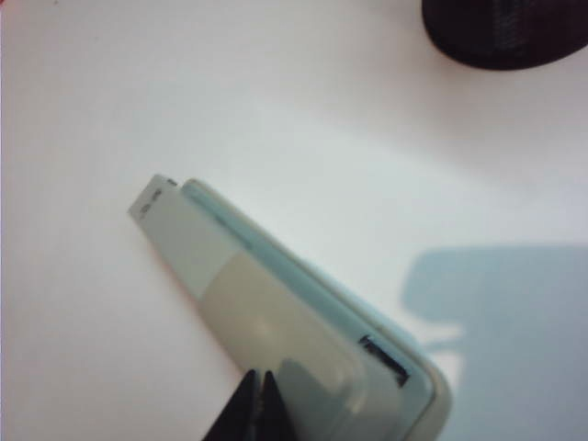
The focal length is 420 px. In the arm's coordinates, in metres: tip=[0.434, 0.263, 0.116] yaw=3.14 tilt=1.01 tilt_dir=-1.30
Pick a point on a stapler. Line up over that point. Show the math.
Stapler: at (277, 313)
Spot straight below the gripper: (292, 384)
Offset right in the image ≈ -0.005 m
Offset up in the image ≈ 0.018 m
Image right, in the arm's axes = (cos(yaw), sin(yaw)) = (cos(3.14), sin(3.14)) = (-1.000, 0.002)
Image up, in the arm's axes = (-sin(yaw), cos(yaw)) = (-0.002, -1.000)
Move = offset right · image right + offset up · image up = -0.005 · (-1.000, 0.002) + 0.018 · (-0.002, -1.000) = (0.005, -0.018) m
Target = tip + move = (0.434, 0.263) + (0.005, -0.018) = (0.439, 0.245) m
Distance to move = √(0.005² + (-0.018)²) = 0.019 m
Lined up before moving (within 0.02 m)? 0.019 < 0.02, so yes
